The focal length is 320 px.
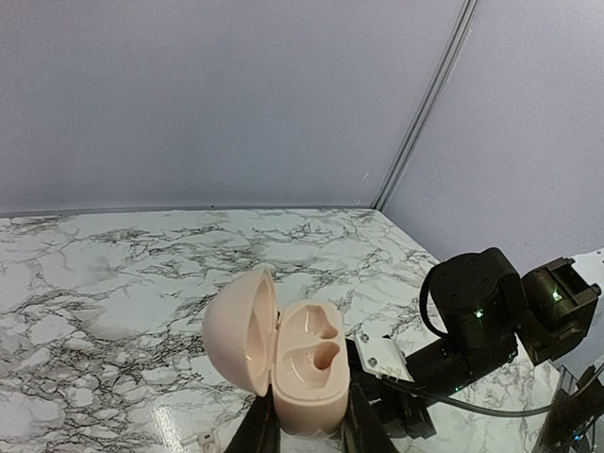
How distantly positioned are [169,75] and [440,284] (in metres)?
0.50

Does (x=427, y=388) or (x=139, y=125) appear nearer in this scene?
(x=427, y=388)

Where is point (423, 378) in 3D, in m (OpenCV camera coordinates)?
(0.104, 0.131, 0.253)

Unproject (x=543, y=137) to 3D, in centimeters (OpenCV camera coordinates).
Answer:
(57.3, -23.2, 60.6)

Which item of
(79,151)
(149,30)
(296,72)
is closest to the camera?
(149,30)

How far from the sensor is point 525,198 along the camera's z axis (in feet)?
2.16

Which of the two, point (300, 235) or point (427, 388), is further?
point (300, 235)

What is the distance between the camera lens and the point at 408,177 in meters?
0.93

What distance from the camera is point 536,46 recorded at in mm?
574

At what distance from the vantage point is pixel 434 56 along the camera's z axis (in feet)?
2.47

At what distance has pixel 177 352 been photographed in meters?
0.33

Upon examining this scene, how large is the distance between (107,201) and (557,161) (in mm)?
976

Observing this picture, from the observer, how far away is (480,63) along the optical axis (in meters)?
0.70

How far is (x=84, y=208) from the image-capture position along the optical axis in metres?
0.48

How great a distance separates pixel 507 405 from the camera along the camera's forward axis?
416mm

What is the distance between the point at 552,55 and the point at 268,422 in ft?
3.03

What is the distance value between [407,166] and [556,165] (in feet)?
1.47

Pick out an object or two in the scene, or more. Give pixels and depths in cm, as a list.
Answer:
- case (302, 368): 8.3 cm
